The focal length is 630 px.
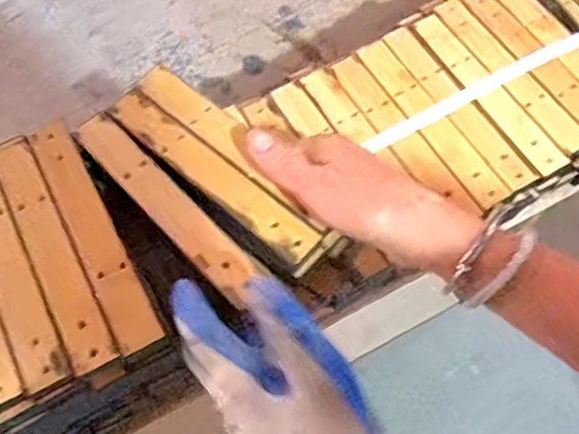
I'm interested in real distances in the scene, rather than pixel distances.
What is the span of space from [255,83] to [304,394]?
493 mm

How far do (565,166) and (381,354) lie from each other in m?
0.967

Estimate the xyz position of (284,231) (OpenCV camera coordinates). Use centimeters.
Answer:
(-0.3, 1.0, 40.7)

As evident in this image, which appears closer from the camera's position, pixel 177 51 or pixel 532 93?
pixel 532 93

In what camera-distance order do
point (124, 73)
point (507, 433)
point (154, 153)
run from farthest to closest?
point (507, 433) > point (124, 73) > point (154, 153)

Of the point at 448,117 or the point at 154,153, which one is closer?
the point at 154,153

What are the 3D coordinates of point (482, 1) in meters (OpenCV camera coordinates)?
(0.178, -0.200, 0.588)

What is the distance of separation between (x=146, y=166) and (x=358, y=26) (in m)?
0.434

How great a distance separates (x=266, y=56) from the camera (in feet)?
2.487

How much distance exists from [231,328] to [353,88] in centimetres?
26.6

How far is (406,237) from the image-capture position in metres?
0.358

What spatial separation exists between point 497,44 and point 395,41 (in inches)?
3.49

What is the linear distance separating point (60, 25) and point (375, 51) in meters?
0.451

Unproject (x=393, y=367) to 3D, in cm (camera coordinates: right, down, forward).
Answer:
(23.1, 33.7, 141.1)

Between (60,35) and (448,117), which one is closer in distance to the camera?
(448,117)

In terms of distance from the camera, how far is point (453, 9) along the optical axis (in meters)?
0.582

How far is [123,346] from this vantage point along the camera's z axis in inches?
14.74

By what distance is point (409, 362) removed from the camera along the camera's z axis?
1405 millimetres

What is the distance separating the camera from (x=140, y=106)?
17.78 inches

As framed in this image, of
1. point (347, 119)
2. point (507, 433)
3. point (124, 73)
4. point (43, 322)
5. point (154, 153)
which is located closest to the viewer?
point (43, 322)

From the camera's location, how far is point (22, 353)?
37.3cm

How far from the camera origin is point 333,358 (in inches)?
12.45

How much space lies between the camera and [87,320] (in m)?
0.382
